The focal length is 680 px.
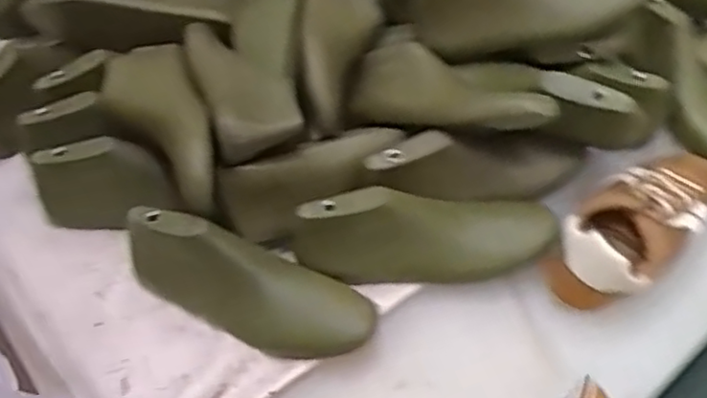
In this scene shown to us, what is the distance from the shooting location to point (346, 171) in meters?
0.722

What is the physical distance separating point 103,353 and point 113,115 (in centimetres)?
26.0

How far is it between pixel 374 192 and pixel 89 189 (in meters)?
0.316

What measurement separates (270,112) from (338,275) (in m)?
0.184

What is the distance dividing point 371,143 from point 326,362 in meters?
0.239

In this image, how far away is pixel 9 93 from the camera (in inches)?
30.67

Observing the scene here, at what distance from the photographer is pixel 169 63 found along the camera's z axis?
2.634 ft

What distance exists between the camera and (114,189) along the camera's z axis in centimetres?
74.4

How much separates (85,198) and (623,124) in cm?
60.2

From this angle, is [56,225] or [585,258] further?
[56,225]

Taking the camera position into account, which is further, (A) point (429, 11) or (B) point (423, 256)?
(A) point (429, 11)

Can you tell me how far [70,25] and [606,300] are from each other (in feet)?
2.413

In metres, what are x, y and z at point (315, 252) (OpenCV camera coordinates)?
(-0.039, 0.055, 0.705)

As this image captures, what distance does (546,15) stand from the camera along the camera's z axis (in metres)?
0.772

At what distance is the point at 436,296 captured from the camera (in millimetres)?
704

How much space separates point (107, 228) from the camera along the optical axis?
0.770 metres

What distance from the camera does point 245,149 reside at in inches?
26.62

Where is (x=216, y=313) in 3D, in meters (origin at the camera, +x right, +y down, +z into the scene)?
(-0.141, 0.117, 0.701)

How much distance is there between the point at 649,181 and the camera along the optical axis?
0.738m

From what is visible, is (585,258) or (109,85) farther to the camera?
(109,85)

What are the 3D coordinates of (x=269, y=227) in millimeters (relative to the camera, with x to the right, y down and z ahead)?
(-86, 29, 701)
